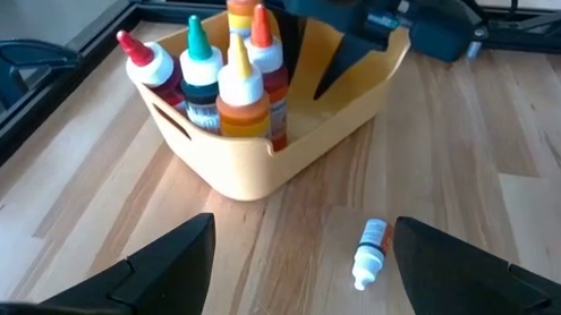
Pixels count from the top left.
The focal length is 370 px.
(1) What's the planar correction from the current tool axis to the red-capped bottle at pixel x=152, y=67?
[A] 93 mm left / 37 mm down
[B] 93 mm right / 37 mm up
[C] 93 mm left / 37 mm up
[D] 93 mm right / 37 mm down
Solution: C
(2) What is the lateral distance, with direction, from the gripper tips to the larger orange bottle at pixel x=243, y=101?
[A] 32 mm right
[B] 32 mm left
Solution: B
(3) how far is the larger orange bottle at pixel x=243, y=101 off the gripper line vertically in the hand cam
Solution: 19 mm up
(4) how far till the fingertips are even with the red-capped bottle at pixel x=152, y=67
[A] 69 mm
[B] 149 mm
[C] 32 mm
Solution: B
